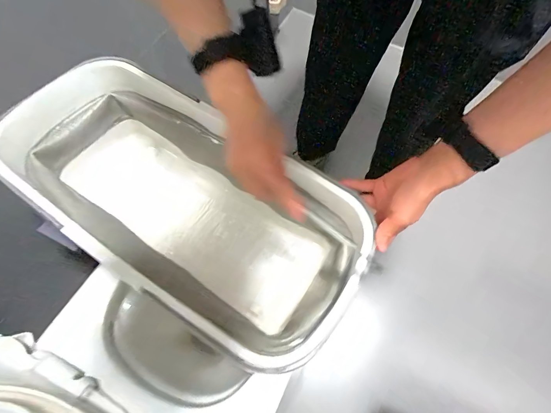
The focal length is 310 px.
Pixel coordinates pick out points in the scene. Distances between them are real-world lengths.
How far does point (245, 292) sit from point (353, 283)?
0.211 meters

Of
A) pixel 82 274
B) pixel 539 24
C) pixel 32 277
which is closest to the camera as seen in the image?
pixel 539 24

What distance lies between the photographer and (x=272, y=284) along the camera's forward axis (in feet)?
1.698

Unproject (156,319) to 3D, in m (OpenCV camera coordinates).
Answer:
(-0.229, 0.221, 0.621)

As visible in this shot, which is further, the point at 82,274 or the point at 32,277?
the point at 82,274

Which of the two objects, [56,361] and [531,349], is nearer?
[56,361]

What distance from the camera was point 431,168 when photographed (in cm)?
33.8

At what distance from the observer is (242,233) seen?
548 millimetres

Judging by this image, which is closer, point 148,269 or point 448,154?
point 448,154

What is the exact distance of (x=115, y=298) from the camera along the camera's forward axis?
1.707 feet

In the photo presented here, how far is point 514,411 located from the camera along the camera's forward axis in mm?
1045

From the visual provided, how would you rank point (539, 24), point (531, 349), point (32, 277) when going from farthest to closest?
point (531, 349)
point (32, 277)
point (539, 24)

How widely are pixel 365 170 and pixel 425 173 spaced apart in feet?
2.112

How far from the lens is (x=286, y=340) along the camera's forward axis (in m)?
0.388

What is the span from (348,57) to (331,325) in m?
0.487

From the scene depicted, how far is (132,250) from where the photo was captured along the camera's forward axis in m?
0.469

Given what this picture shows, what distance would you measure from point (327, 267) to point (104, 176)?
0.462 meters

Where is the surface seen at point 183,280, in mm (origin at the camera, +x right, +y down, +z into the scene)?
(-133, 110, 468)

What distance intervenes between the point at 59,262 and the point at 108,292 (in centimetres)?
18.4

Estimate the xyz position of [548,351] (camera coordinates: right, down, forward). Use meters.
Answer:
(1.040, 0.552, 1.096)

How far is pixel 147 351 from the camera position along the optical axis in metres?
0.582

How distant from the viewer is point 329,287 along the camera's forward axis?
42.4cm

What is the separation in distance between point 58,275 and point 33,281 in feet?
0.166
